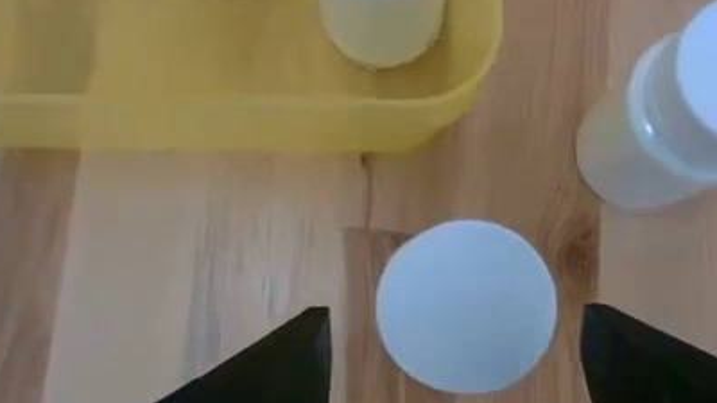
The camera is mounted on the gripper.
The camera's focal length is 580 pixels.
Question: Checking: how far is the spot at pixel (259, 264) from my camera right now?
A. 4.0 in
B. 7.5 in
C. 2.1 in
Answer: B. 7.5 in

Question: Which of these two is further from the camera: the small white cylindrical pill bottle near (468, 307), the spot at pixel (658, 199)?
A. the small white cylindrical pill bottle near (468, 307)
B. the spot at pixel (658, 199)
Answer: B. the spot at pixel (658, 199)

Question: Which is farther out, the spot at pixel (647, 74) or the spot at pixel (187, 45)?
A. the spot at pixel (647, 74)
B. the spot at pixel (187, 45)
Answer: B. the spot at pixel (187, 45)

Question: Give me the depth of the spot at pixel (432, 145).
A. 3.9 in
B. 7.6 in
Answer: B. 7.6 in

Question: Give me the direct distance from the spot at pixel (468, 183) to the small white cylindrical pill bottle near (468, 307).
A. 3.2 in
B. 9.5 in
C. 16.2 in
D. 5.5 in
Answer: A. 3.2 in

